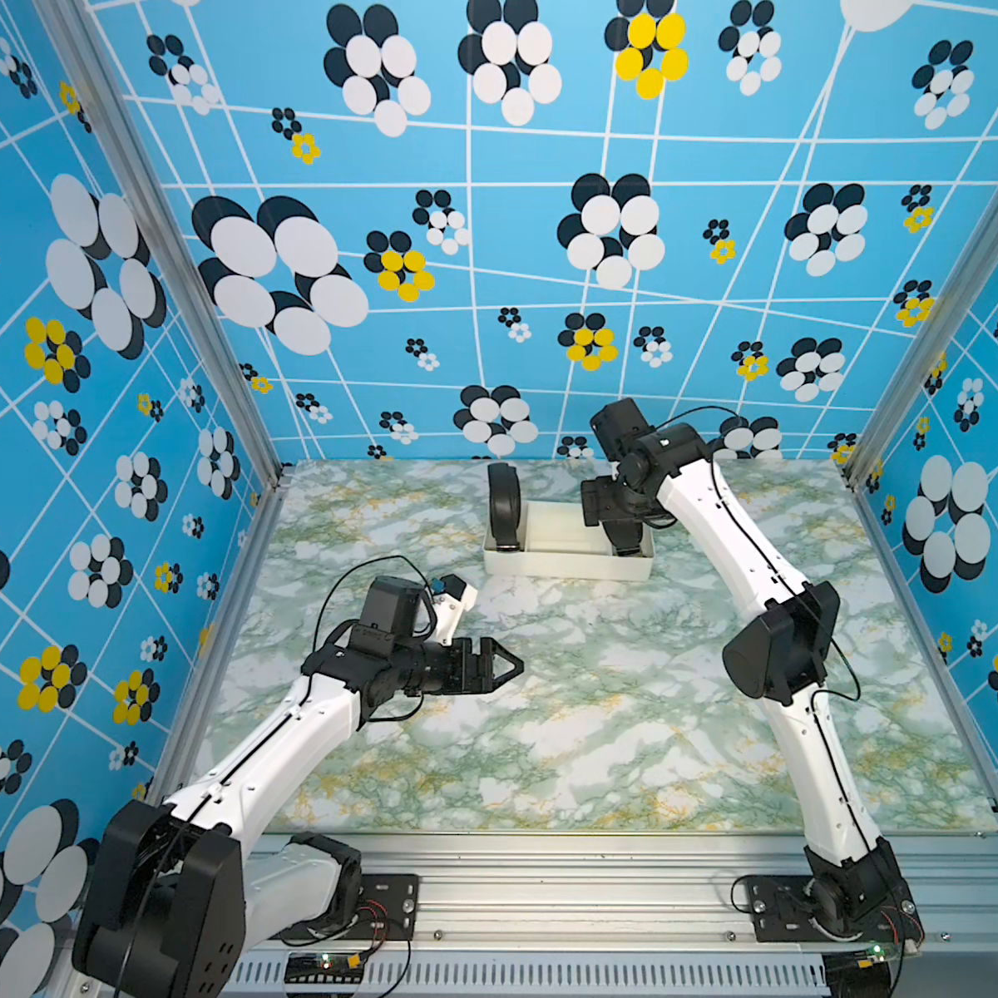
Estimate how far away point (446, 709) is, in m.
0.919
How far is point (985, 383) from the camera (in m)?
0.927
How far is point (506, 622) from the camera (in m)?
1.014
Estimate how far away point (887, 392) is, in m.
1.112
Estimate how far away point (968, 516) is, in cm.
96.4
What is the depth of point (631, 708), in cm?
92.2
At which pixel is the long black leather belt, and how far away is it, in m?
(506, 490), 0.970 m
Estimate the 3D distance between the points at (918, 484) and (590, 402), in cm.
60.0
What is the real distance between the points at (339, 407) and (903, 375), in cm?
101.7
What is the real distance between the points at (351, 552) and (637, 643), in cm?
52.6
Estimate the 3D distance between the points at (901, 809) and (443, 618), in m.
0.666
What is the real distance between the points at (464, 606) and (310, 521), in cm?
51.1
